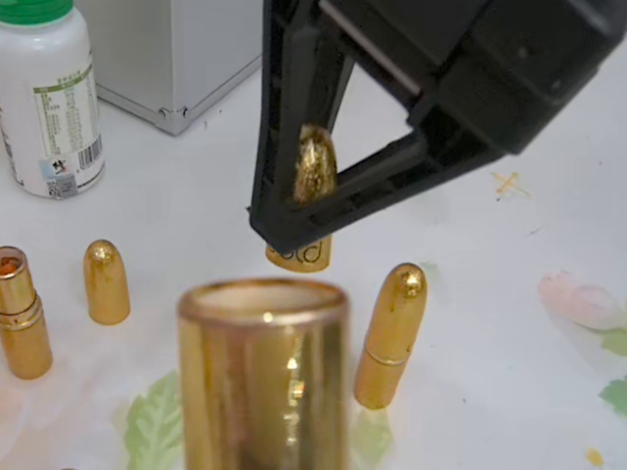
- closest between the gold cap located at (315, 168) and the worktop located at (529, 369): The gold cap.
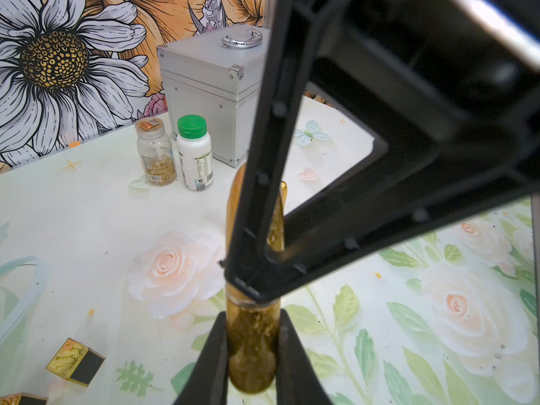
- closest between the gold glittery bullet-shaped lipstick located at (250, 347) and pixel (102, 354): The gold glittery bullet-shaped lipstick located at (250, 347).
